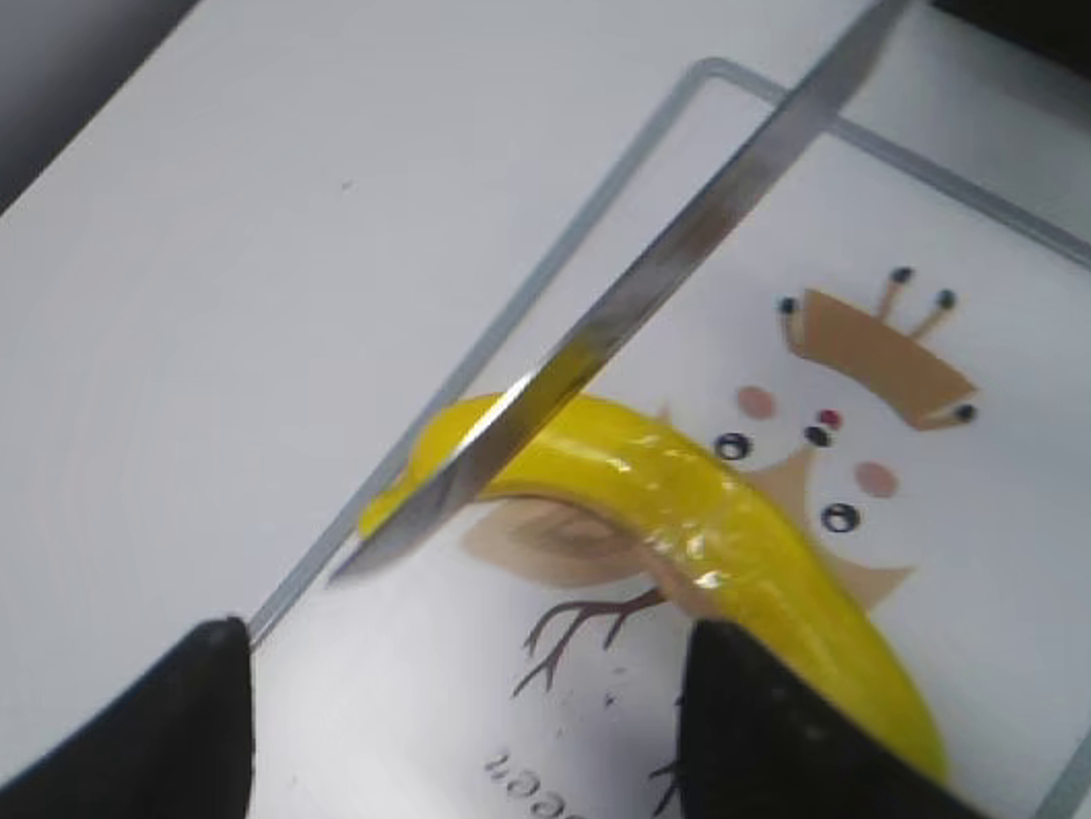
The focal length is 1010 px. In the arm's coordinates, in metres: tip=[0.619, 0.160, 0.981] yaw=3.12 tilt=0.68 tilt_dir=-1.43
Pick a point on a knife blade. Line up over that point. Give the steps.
Knife blade: pixel (648, 296)
Where the gripper would land: (540, 733)
Gap right in the picture ≈ 0.039 m
Gap up in the picture ≈ 0.142 m
Picture right, in the arm's axes = (cos(yaw), sin(yaw)) = (cos(3.12), sin(3.12)) = (-1.000, 0.022)
Picture up, in the arm's axes = (-sin(yaw), cos(yaw)) = (-0.022, -1.000)
Move = gap right × picture right + gap up × picture up = 0.039 × (-1.000, 0.022) + 0.142 × (-0.022, -1.000) = (-0.042, -0.141) m
New position = tip + move = (0.619, 0.160) + (-0.042, -0.141) = (0.577, 0.019) m
Distance to move = √((-0.042)² + (-0.141)²) = 0.147 m
Lined up before the move (within 0.02 m)? 0.147 ≥ 0.02, so no
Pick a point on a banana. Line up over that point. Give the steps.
Banana: pixel (710, 531)
Where the gripper would land: (540, 733)
Gap right in the picture ≈ 0.051 m
Gap up in the picture ≈ 0.056 m
Picture right, in the arm's axes = (cos(yaw), sin(yaw)) = (cos(3.12), sin(3.12)) = (-1.000, 0.022)
Picture up, in the arm's axes = (-sin(yaw), cos(yaw)) = (-0.022, -1.000)
Move = gap right × picture right + gap up × picture up = 0.051 × (-1.000, 0.022) + 0.056 × (-0.022, -1.000) = (-0.052, -0.055) m
New position = tip + move = (0.619, 0.160) + (-0.052, -0.055) = (0.567, 0.105) m
Distance to move = √((-0.052)² + (-0.055)²) = 0.076 m
Lined up before the move (within 0.02 m)? 0.076 ≥ 0.02, so no
